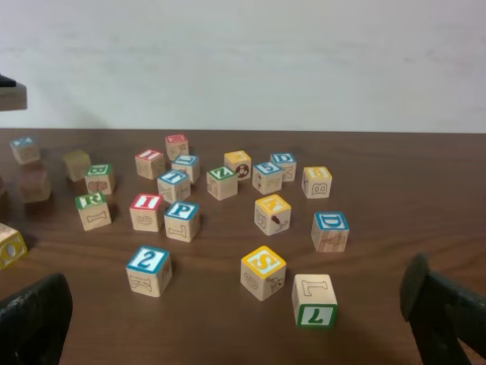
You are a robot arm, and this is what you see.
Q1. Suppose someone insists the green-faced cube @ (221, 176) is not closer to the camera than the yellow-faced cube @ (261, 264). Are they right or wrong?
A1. Right

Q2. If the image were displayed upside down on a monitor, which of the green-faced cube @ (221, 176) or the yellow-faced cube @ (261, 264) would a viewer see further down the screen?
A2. The green-faced cube

